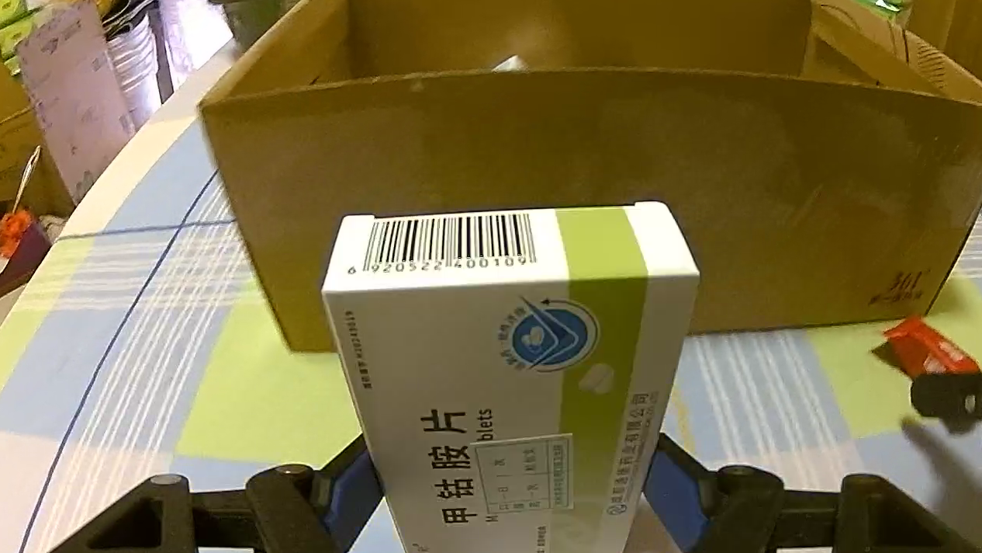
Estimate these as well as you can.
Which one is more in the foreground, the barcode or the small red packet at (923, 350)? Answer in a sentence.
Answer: Between the barcode and the small red packet at (923, 350), the one closer to the camera is the barcode.
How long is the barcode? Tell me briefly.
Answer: At full length, the barcode measures close to 3.0cm.
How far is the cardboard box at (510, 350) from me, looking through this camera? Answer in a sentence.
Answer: Looking through the camera, the cardboard box at (510, 350) is about 10.5cm away.
